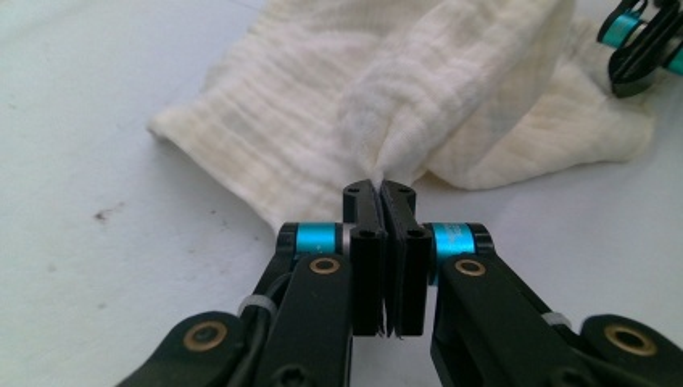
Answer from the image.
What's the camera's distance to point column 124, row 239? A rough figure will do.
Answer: 15 centimeters
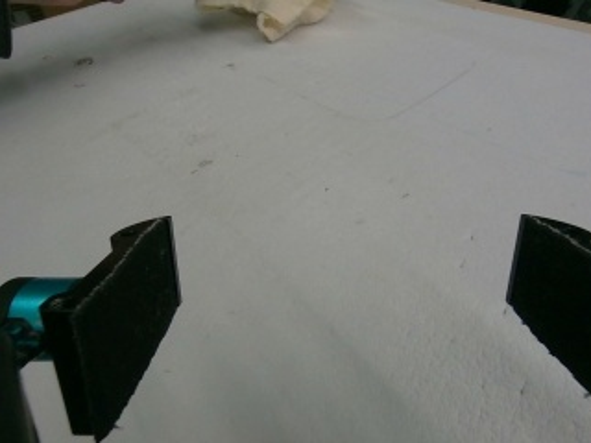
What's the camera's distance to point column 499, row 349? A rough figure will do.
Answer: 15 centimeters
